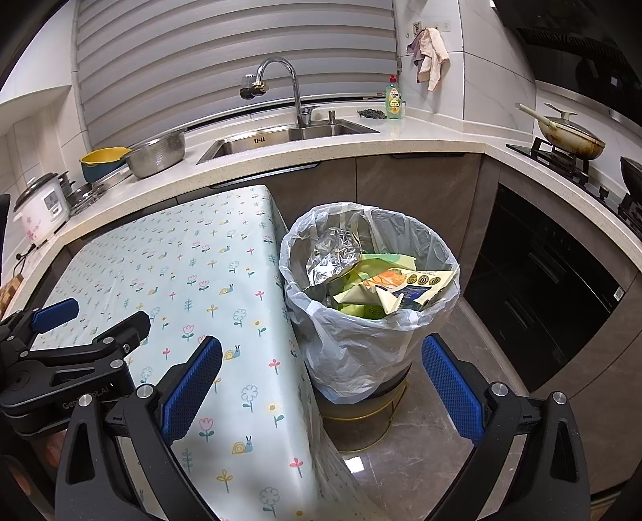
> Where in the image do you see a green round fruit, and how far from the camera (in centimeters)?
not found
> Can the camera see the lined trash bin right now? (yes/no)
yes
> Depth estimate for pixel [208, 114], please. In centimeters, please.
91 cm
> Pixel [462, 308] — depth (centimeters)?
108 cm
